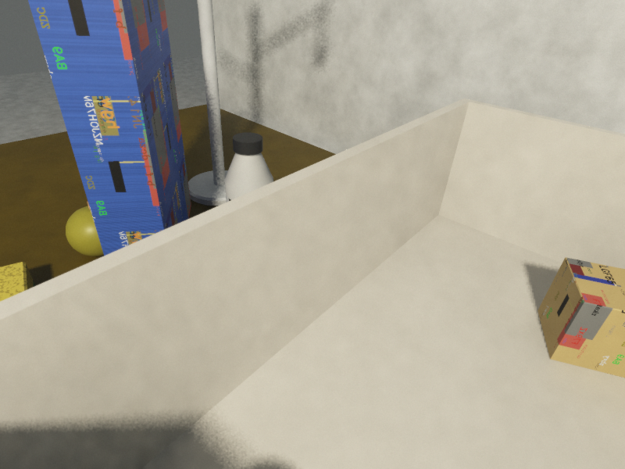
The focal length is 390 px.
Operator: 500 mm — is the point at <91, 148> closer than that to the camera? Return JSON.
Robot: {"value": true}
Operator: 520 mm — is the point at <71, 41> closer than that to the camera? Return JSON.
Robot: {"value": true}
Operator: 700 mm — is the point at <535, 341> closer than that to the camera? Return JSON.
Robot: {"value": true}
